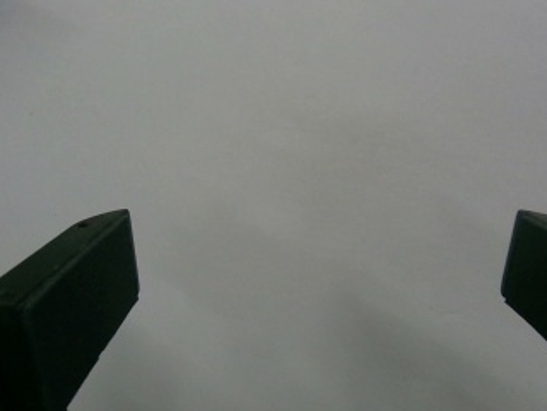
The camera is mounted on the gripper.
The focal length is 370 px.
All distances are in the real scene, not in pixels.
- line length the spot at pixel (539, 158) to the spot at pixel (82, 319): 0.190 m
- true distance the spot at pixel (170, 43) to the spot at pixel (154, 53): 0.013 m
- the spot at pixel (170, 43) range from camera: 0.247 m
